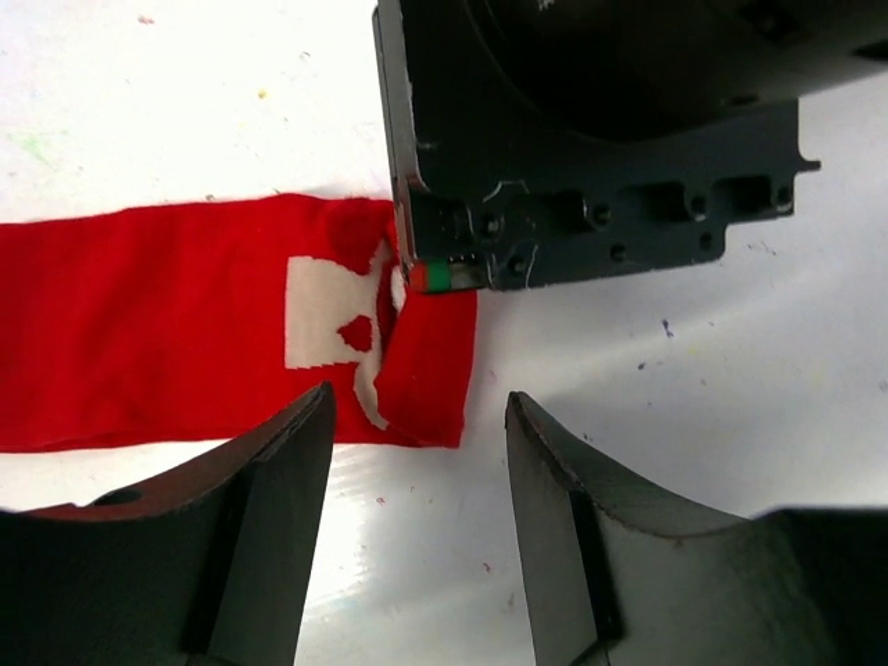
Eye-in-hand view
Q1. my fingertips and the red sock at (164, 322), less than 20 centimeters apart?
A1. Yes

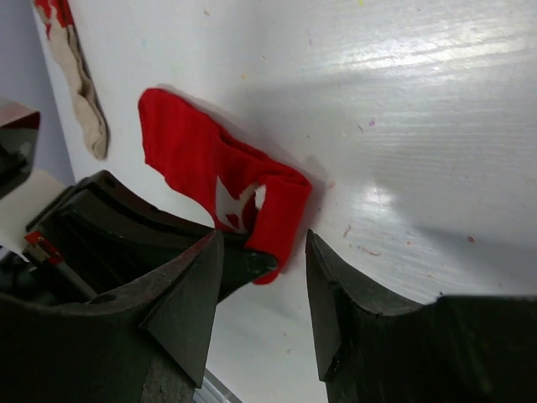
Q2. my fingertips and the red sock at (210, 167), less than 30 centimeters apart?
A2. Yes

